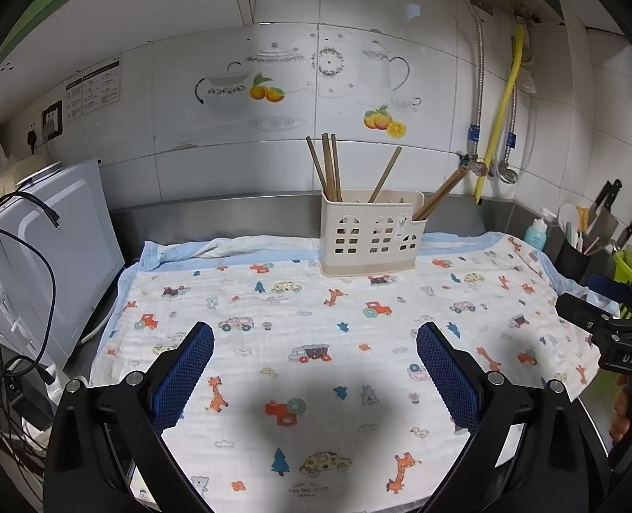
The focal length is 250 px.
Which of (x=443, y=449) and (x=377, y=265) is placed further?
(x=377, y=265)

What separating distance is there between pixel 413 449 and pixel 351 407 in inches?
3.56

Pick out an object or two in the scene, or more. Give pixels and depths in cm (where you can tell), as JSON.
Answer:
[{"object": "white appliance", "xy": [61, 250]}, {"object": "printed cloth", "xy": [312, 316], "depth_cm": 37.5}]

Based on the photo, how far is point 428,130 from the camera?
48.5cm

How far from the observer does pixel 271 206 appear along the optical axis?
1.623 feet

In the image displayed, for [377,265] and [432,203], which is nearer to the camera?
[432,203]

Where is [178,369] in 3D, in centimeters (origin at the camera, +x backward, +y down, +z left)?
(-7.5, 4.1, 4.9)

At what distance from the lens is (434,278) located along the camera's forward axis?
0.461 m

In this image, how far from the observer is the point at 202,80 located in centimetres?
35.6

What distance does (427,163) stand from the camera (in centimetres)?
52.9

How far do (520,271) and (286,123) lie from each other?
25.23 inches

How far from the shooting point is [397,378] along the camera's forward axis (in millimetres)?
283

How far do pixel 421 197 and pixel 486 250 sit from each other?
0.960 ft

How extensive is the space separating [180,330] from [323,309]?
223mm

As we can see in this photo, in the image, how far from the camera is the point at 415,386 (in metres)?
0.269

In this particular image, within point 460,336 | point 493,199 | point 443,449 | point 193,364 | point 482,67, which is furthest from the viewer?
point 493,199

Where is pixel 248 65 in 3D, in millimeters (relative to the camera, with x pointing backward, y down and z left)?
(-359, -355, 124)

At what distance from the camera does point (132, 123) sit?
0.361m
